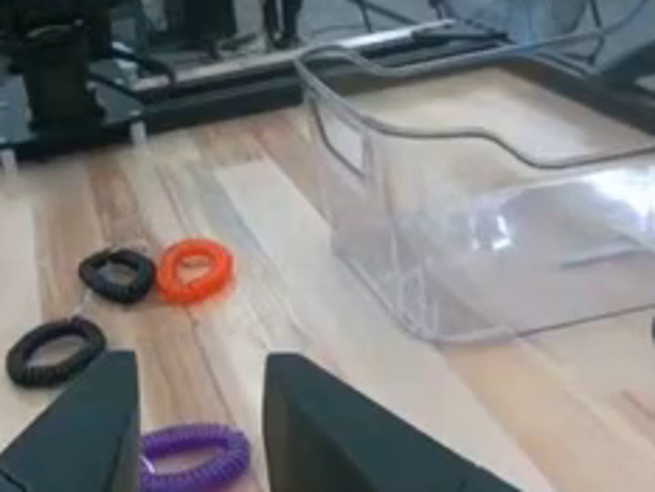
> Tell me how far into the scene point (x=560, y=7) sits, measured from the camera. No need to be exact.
337 cm
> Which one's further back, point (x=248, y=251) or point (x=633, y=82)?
point (x=633, y=82)
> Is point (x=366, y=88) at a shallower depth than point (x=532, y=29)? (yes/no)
yes
